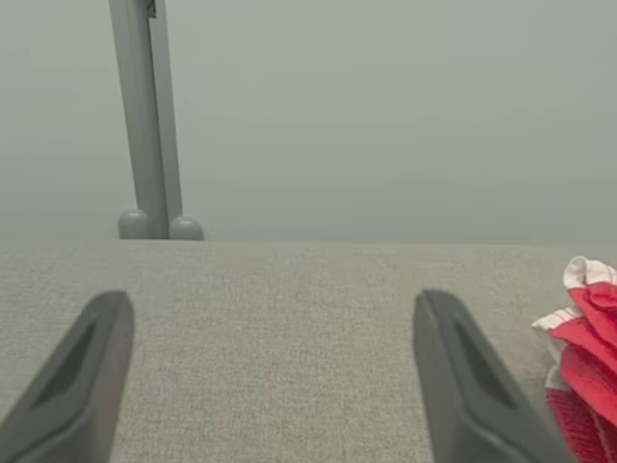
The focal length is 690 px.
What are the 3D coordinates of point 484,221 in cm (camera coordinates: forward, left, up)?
(81.6, -19.8, 1.1)

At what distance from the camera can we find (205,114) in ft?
2.509

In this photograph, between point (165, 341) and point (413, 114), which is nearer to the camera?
point (165, 341)

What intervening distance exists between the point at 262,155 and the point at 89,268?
0.353 meters

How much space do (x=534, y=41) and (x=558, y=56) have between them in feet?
0.099

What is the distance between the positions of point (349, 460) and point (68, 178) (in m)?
0.618

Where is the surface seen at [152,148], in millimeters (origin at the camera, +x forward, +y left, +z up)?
(798, 185, 97)

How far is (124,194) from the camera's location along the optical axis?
82.6cm

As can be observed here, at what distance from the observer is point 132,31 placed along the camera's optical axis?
73.7 centimetres

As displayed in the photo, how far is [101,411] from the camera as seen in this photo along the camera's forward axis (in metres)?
0.085

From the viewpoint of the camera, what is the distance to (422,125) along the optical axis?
765 mm

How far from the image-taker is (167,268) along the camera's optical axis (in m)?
0.467

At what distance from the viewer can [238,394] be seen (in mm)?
340

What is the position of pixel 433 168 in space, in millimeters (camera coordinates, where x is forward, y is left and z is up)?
(787, -135, 70)

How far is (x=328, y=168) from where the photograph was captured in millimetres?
791

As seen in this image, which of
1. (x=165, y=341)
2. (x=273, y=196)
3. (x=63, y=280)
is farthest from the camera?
(x=273, y=196)

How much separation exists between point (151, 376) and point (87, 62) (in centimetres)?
50.5

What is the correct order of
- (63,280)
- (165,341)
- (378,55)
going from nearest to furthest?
(165,341)
(63,280)
(378,55)

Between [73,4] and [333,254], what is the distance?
43.0 cm

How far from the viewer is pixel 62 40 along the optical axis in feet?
2.428

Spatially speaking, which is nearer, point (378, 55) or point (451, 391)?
point (451, 391)

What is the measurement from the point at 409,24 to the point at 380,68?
0.170 ft
